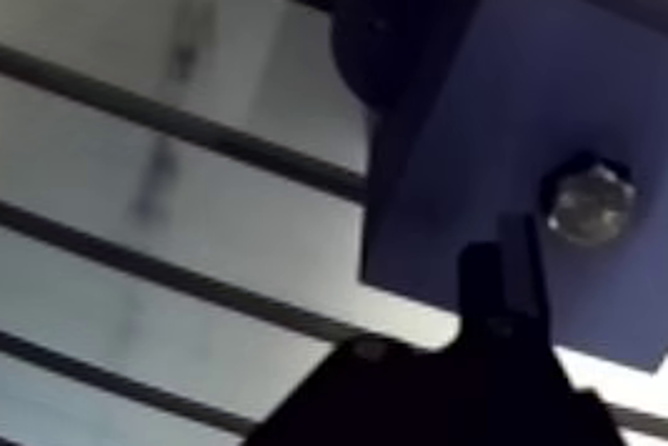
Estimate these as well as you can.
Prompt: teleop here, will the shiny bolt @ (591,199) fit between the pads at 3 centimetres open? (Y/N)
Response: Y

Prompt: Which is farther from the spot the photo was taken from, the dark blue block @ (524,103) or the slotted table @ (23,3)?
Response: slotted table

